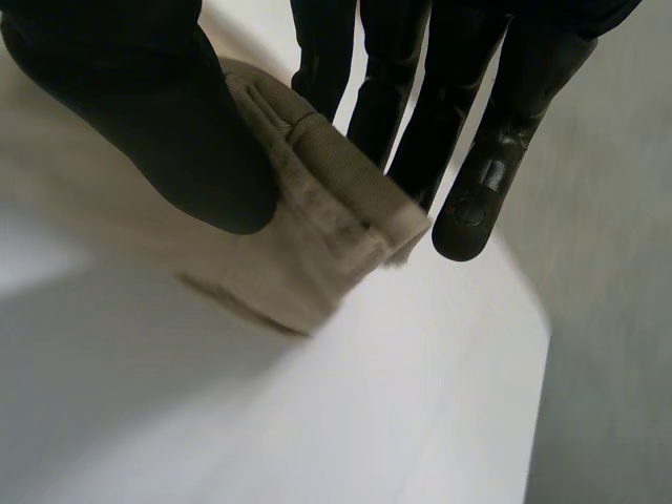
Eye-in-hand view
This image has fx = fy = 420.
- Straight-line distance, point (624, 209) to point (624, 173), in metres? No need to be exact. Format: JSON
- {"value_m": 0.05}
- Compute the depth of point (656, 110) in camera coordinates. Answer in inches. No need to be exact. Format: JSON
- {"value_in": 20}
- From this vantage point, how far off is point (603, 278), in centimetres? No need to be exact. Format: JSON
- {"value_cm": 61}
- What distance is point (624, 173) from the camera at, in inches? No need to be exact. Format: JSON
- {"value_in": 22}
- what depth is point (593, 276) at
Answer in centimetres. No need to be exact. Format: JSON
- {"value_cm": 62}
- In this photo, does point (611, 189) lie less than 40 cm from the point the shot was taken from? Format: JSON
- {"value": false}
